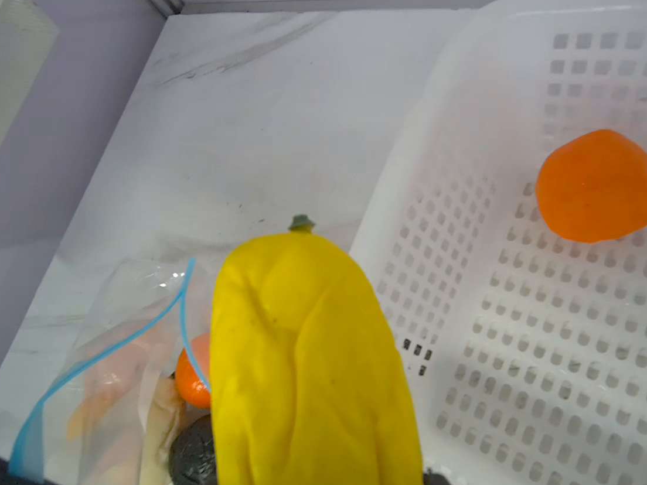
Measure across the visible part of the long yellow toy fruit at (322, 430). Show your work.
Real span ≈ 4.1 cm
Opposite edges: (214, 436), (416, 426)
Span in pixels = √((416 − 214)² + (436 − 426)²) = 202 px
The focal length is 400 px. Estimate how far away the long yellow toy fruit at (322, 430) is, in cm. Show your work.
Depth = focal length × real span / span in pixels = 400 × 4.1 / 202 = 8.1 cm
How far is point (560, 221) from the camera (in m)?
0.23
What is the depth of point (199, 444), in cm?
29.0
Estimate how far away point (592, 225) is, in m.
0.21
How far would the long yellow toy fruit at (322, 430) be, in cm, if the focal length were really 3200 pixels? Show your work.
Depth = focal length × real span / span in pixels = 3200 × 4.1 / 202 = 65.0 cm
